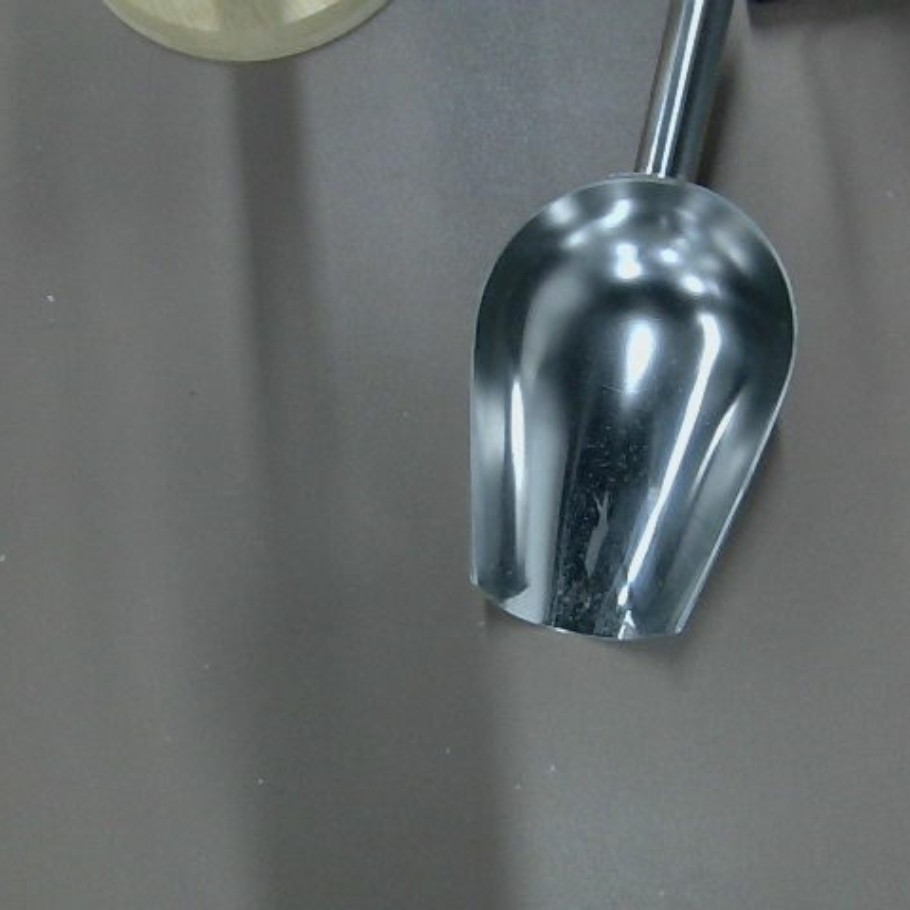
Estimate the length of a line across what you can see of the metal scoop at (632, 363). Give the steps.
Physical size ≈ 16.5 cm
Opposite edges: (618, 640), (645, 119)
Size in the image = √((645 − 618)² + (640 − 119)²) = 522 px
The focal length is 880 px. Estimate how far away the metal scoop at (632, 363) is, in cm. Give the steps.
Distance = focal length × physical size / size in the image = 880 × 16.5 / 522 = 27.8 cm
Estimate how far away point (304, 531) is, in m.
0.311
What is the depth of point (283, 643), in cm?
30.9
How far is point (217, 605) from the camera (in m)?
0.311
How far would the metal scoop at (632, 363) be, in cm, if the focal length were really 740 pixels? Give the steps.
Distance = focal length × physical size / size in the image = 740 × 16.5 / 522 = 23.4 cm
